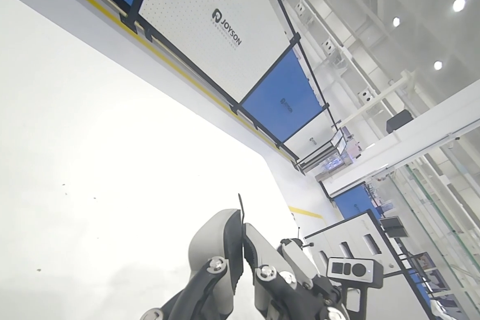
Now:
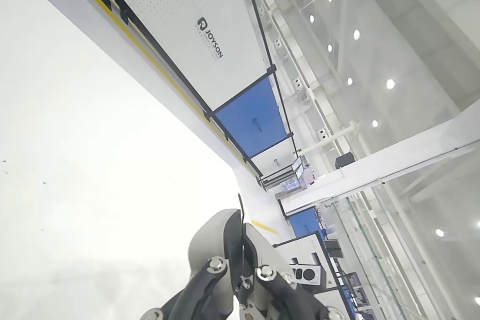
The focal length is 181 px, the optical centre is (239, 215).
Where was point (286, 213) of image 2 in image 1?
[330, 194]
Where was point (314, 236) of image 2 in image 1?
[365, 215]
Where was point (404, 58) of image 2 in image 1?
out of view
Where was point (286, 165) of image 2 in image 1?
[324, 142]
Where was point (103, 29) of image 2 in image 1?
[133, 54]
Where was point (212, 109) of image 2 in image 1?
[238, 101]
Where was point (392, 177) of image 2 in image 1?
[468, 129]
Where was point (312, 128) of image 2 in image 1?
[352, 92]
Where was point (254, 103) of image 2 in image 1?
[280, 83]
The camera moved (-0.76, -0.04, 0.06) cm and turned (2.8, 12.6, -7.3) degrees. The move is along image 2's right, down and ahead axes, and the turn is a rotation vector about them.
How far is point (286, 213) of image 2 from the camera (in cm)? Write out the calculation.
Same point in image 1: (330, 194)
Lens distortion: small
With the camera's turn undone = (330, 194) rotated by (-2.8, -12.6, 7.3) degrees = (286, 213)
Shift in x = 286 − 286 = 0 px, too small to triangulate
Depth by eye ≈ 386.5 cm
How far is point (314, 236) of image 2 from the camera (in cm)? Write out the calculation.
Same point in image 1: (365, 215)
Lens distortion: small
With the camera's turn undone = (365, 215) rotated by (-2.8, -12.6, 7.3) degrees = (312, 235)
Shift in x = 312 − 314 = -2 px, too small to triangulate
Depth by eye ≈ 89.2 cm
